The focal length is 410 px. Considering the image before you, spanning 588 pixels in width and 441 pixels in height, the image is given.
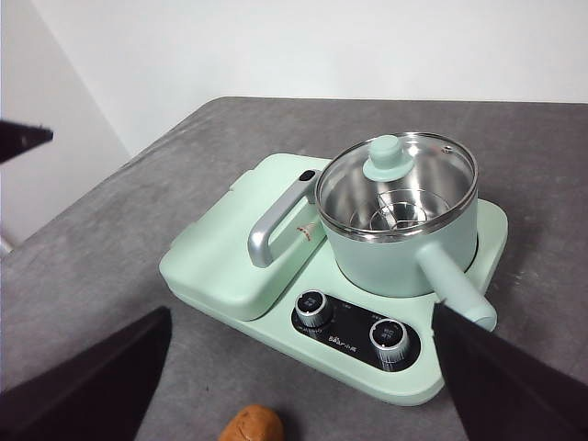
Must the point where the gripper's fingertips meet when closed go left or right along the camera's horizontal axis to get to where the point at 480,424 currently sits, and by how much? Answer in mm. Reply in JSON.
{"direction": "right", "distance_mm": 40}

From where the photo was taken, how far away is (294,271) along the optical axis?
0.463 m

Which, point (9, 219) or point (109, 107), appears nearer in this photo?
point (9, 219)

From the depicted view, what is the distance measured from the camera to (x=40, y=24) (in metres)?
1.267

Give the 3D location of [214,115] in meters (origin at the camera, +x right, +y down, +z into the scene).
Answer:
(-0.216, -0.259, 1.033)

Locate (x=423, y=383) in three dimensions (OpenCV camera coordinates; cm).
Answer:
(10.0, 13.6, 34.4)

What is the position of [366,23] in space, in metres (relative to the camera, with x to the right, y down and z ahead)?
(0.119, -0.361, 0.767)

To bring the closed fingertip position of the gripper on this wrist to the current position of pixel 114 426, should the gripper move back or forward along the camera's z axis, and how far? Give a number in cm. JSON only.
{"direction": "back", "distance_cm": 3.0}

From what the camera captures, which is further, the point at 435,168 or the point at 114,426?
the point at 435,168

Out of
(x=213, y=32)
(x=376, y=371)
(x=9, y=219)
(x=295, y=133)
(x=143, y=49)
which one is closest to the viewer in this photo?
(x=376, y=371)

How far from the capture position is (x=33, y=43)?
1267mm

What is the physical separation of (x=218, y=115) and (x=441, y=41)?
0.545 metres

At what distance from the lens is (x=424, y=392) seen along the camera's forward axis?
13.46 inches

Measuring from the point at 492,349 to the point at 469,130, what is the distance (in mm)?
659

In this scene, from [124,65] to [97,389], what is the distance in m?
1.385

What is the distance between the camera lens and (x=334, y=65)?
2.838 ft

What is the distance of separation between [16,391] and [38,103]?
5.049ft

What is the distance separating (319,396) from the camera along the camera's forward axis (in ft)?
1.367

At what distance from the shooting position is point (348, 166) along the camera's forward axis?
445 mm

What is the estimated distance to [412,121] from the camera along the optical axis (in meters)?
0.754

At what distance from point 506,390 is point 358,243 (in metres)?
0.293

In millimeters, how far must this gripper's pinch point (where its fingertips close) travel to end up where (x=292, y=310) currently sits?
319

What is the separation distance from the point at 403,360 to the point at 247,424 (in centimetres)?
14.9

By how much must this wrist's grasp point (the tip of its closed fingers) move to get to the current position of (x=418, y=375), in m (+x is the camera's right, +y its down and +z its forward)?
(0.097, 0.101, 0.226)

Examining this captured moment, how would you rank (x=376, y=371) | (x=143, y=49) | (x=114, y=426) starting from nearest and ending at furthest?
(x=114, y=426) < (x=376, y=371) < (x=143, y=49)

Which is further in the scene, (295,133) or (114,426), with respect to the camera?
(295,133)

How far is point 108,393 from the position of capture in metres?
0.090
